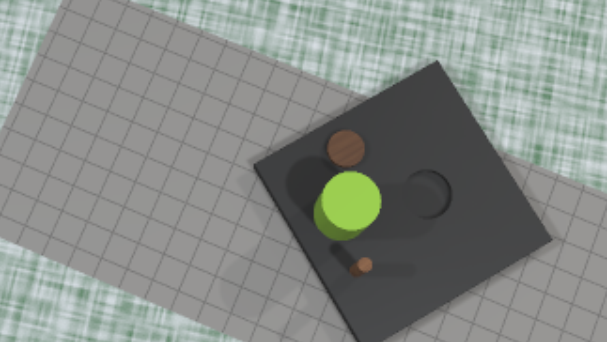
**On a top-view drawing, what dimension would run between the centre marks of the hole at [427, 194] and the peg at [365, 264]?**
3 inches

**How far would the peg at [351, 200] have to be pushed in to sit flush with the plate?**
3 inches

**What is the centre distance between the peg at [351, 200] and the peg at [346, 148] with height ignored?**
2 inches

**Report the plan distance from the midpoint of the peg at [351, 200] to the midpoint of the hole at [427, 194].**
3 inches

